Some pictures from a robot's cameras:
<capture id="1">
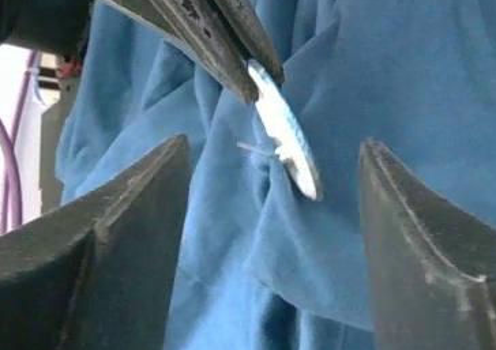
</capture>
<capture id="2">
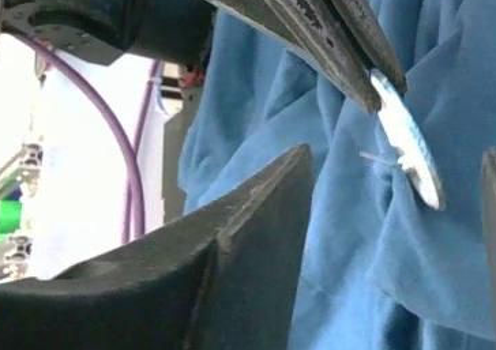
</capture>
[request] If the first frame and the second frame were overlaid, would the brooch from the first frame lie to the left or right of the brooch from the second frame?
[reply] Left.
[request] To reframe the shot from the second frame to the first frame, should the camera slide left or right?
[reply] Right.
